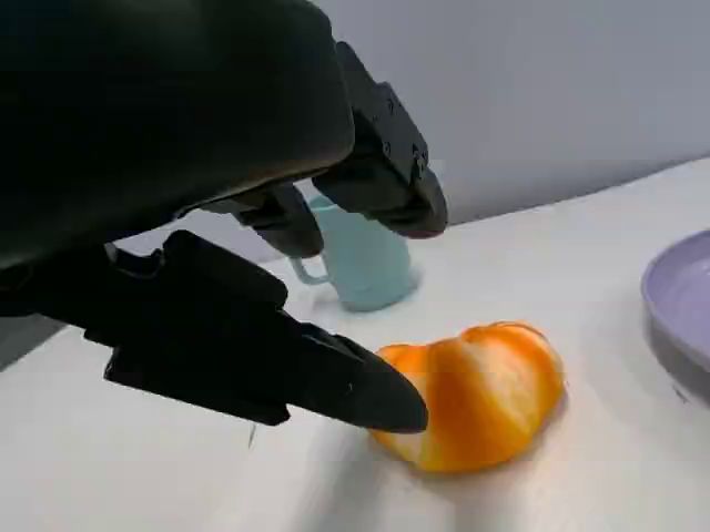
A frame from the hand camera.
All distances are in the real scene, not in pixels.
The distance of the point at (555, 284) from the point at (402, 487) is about 20 cm.
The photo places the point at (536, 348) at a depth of 22 cm.
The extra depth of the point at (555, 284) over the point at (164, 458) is 5 cm.
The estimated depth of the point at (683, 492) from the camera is 17 cm.
